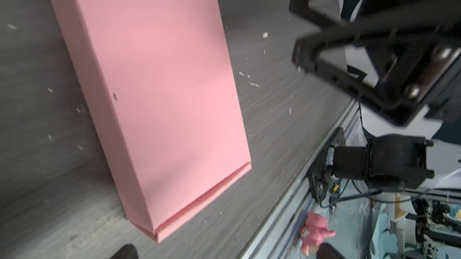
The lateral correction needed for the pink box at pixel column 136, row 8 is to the left.
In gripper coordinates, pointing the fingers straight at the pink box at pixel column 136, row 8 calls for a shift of 0.05 metres left and 0.09 metres up.
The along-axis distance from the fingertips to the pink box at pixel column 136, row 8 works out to 0.08 metres.
